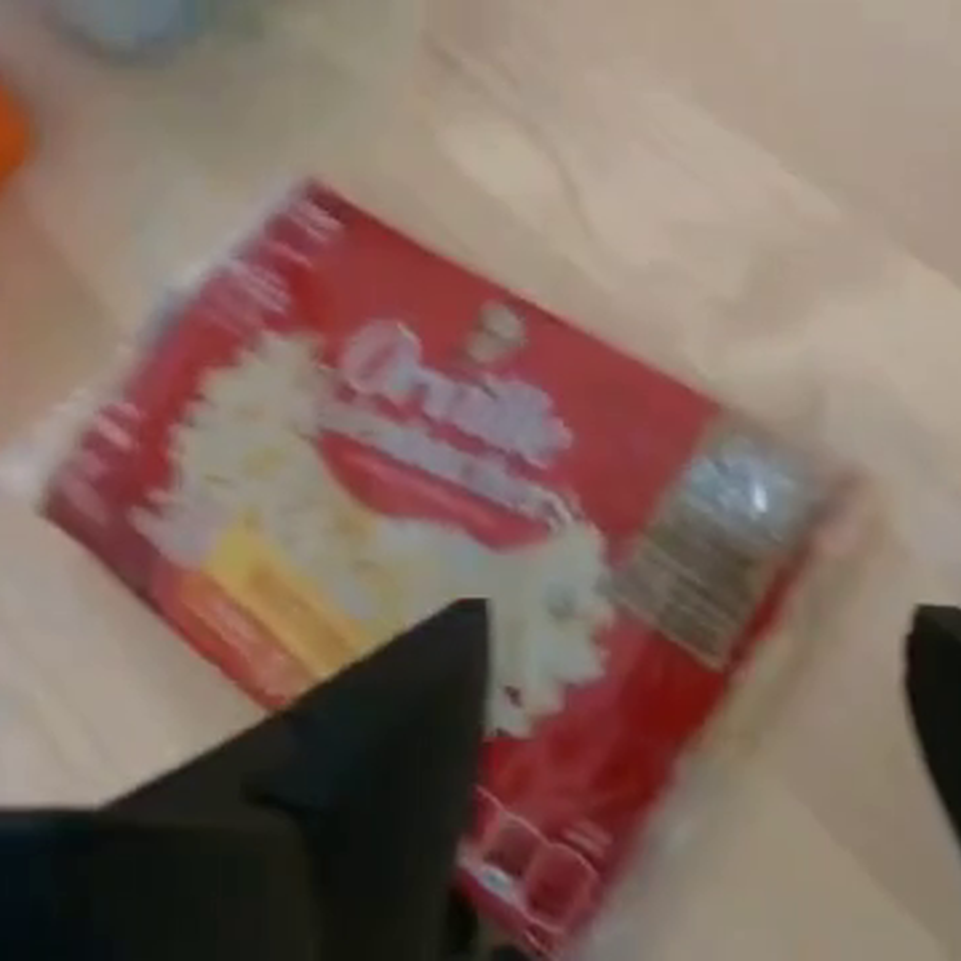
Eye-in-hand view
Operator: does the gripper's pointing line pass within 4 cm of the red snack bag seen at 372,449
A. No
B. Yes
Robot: A
